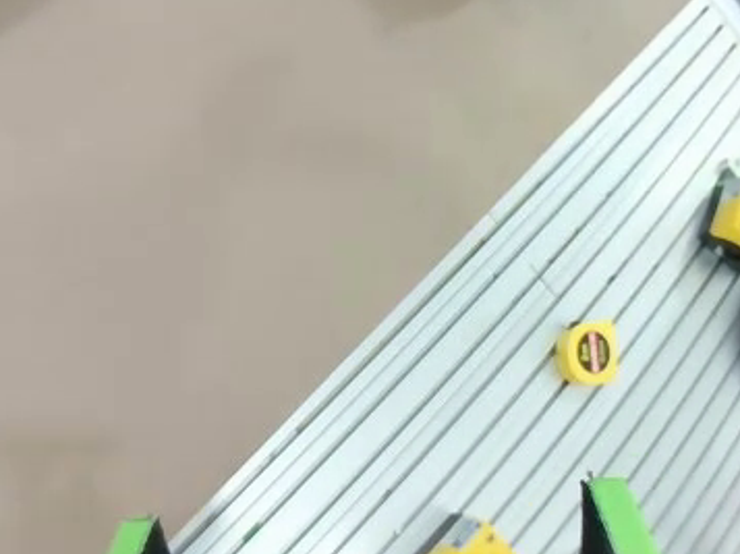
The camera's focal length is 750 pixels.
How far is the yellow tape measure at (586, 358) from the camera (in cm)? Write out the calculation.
Physical size ~ 5.9 cm
Endpoints: (586, 320), (586, 384)
Apparent size = 384 - 320 = 64 px
Depth = focal length * physical size / apparent size = 750 * 5.9 / 64 = 69.1 cm
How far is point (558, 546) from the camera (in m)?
0.66
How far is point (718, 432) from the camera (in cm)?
75.0
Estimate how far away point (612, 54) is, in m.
0.58
